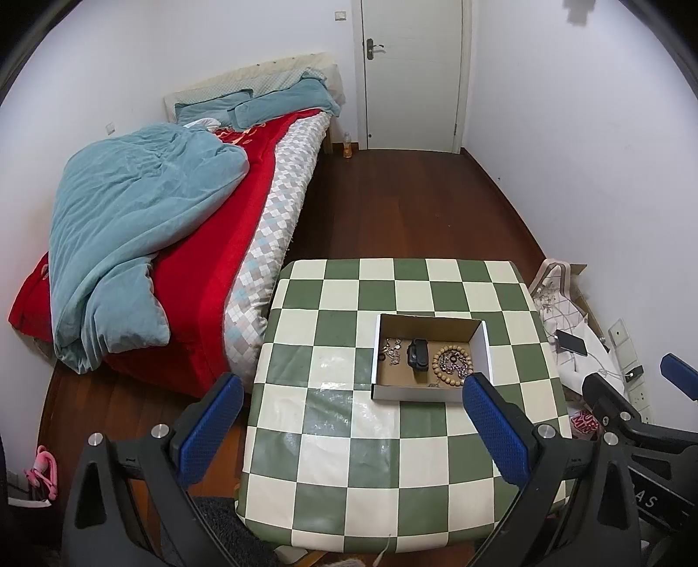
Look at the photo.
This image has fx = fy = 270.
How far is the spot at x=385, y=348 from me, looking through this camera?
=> 468 mm from the camera.
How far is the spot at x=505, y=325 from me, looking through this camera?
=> 485 mm from the camera.
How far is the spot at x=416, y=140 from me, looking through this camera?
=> 2091 mm from the camera.
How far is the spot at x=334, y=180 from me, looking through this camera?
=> 1797 mm from the camera.
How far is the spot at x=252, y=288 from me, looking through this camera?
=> 569 mm from the camera.
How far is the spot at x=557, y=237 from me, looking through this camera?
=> 1010 mm from the camera.
